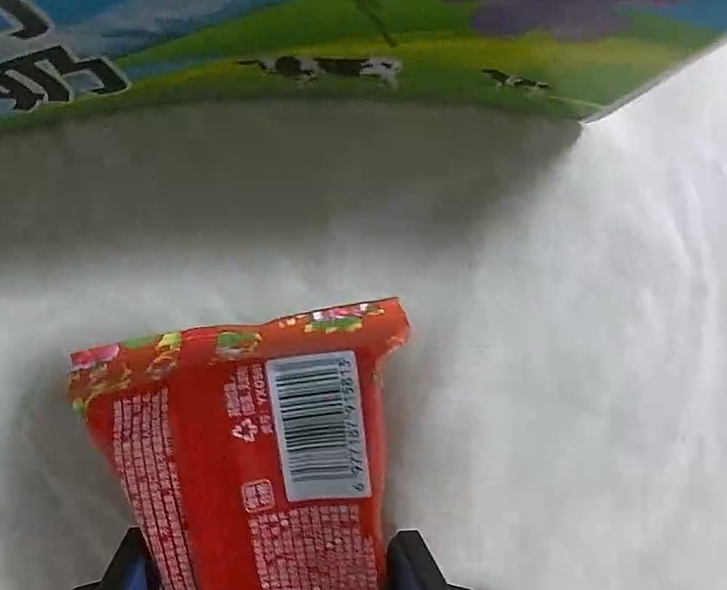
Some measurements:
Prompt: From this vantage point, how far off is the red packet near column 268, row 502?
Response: 8.8 centimeters.

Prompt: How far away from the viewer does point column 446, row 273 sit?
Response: 12.2 centimeters.

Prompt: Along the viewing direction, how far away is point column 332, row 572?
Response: 8.9 centimeters.

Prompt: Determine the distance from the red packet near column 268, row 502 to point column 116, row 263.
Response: 7.2 centimeters.

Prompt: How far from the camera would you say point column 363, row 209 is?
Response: 12.2 centimeters.

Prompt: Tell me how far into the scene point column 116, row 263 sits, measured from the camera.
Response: 11.9 centimeters.

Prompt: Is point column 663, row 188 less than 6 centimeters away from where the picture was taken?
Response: No.

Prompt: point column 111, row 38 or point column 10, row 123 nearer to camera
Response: Point column 111, row 38.

